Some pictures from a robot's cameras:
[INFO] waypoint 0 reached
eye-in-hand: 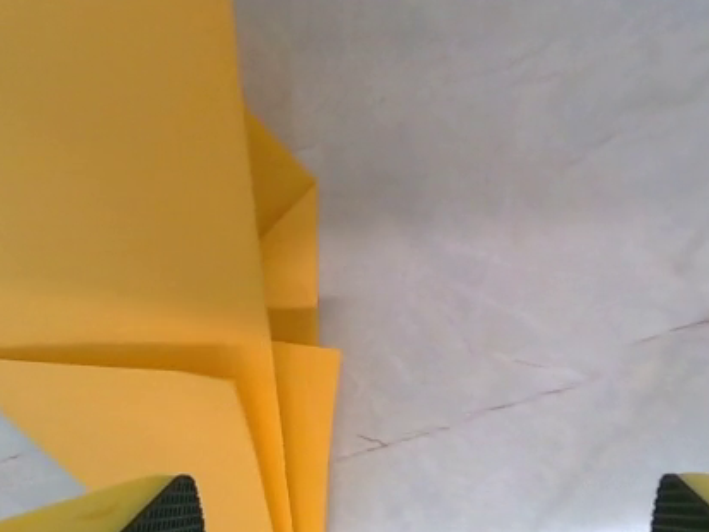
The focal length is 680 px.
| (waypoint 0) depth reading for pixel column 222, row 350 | 154 millimetres |
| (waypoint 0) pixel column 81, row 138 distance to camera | 149 millimetres |
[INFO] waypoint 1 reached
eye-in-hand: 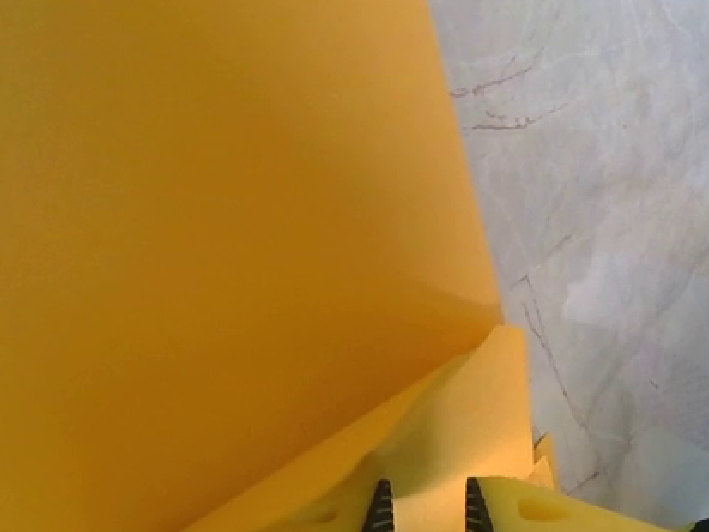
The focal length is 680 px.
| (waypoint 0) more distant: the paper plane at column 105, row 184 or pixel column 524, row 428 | pixel column 524, row 428 |
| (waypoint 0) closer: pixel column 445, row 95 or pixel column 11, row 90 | pixel column 11, row 90 |
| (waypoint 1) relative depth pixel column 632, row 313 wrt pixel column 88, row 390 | 59 millimetres |
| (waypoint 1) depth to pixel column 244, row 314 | 72 millimetres |
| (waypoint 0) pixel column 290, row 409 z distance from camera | 165 millimetres |
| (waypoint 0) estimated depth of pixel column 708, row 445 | 179 millimetres |
